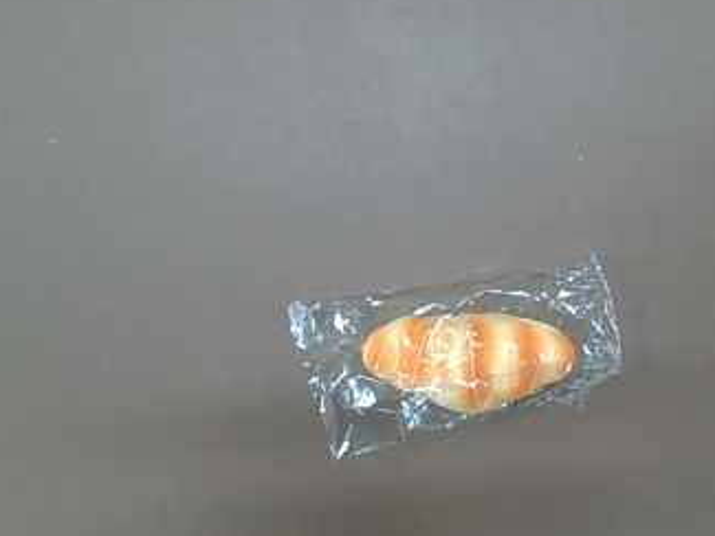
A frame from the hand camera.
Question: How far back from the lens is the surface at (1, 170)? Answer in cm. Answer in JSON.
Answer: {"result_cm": 55.5}

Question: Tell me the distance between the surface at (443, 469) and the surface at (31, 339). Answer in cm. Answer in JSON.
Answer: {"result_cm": 27.7}

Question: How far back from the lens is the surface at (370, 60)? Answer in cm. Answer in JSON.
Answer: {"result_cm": 53.6}

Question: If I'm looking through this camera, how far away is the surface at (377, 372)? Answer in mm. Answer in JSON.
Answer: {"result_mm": 530}

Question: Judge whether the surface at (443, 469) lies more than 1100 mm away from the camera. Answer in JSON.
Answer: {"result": false}

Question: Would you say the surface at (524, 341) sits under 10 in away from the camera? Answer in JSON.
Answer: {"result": false}

